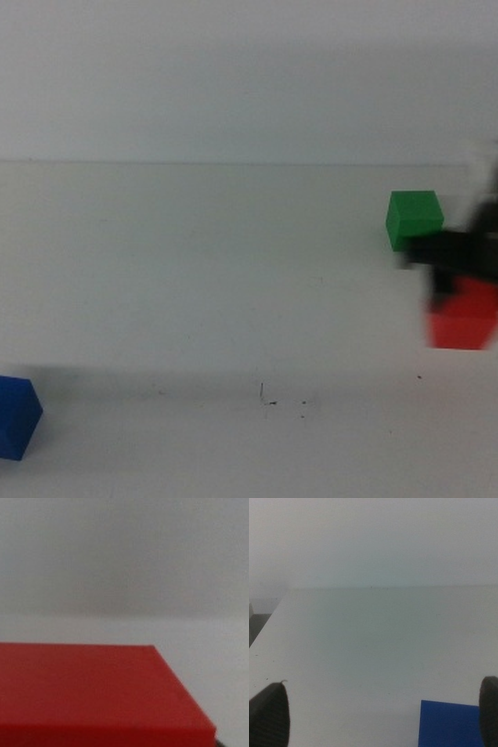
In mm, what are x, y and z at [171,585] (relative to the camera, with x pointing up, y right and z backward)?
(13, 16, -199)

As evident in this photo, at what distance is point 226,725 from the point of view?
0.691 ft

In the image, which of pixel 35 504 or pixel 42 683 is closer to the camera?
pixel 42 683

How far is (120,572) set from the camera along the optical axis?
196 millimetres

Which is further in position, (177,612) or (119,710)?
(177,612)

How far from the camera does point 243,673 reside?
209 mm

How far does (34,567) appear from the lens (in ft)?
0.626

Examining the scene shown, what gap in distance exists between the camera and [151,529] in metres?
0.195

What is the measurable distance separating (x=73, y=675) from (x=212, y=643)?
0.282ft

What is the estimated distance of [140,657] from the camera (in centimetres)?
15.5

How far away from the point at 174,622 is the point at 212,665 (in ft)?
0.069

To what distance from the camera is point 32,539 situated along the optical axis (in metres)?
0.189

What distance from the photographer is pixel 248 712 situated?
21.1cm

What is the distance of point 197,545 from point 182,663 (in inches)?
1.62

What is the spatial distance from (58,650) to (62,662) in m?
0.011

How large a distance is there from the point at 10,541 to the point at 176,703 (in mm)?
96

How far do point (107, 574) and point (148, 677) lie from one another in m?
0.067

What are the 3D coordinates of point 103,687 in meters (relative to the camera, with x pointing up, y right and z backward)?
(-0.014, -0.005, -0.123)

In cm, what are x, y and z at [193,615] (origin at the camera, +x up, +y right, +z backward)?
(0.3, 2.4, -20.2)

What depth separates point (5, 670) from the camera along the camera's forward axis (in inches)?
5.14
